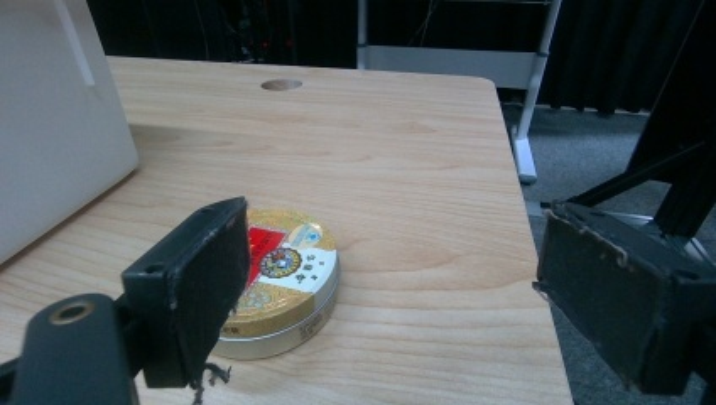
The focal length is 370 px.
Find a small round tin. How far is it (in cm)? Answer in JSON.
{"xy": [287, 299], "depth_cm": 13.9}
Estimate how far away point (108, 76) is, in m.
0.231
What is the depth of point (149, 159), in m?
0.282
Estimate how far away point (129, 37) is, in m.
1.615
